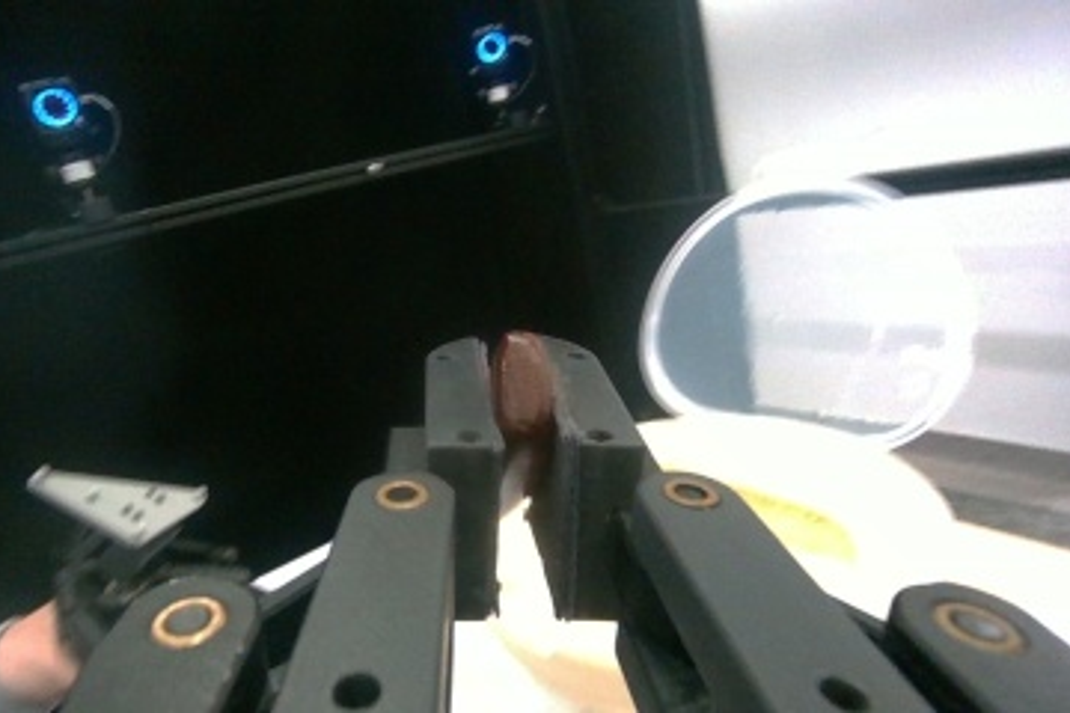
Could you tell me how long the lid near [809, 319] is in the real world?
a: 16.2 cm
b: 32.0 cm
a
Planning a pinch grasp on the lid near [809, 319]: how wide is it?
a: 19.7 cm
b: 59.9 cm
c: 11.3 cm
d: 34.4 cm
c
